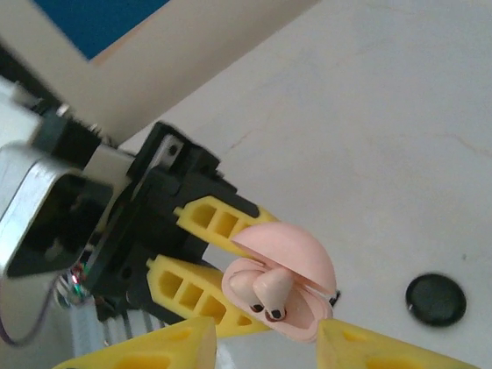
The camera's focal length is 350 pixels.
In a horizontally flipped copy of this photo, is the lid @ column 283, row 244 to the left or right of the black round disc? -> right
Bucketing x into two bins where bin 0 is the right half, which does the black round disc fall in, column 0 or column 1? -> column 0
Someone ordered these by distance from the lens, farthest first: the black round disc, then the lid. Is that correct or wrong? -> correct
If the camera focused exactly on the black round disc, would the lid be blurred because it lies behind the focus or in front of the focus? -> in front of the focus
